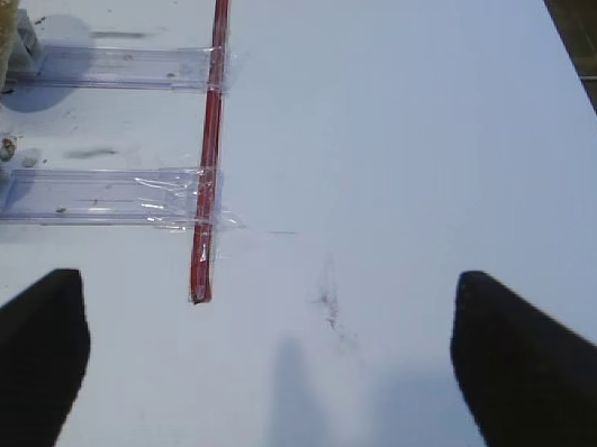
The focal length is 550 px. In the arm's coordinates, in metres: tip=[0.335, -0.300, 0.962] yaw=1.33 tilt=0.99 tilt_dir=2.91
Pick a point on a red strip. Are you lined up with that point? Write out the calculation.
Red strip: pixel (201, 292)
Where the gripper would land, going straight down: (267, 439)
Error right in the image ≈ -0.036 m
Error up in the image ≈ 0.071 m
Image right, in the arm's axes = (cos(yaw), sin(yaw)) = (cos(1.33), sin(1.33)) = (0.238, 0.971)
Image up, in the arm's axes = (-sin(yaw), cos(yaw)) = (-0.971, 0.238)
Move = error right · image right + error up · image up = -0.036 · (0.238, 0.971) + 0.071 · (-0.971, 0.238) = (-0.078, -0.018) m
New position = tip + move = (0.335, -0.300) + (-0.078, -0.018) = (0.257, -0.318) m
Length of the move = √((-0.078)² + (-0.018)²) = 0.080 m
Lined up (within 0.02 m)? 0.080 ≥ 0.02, so no
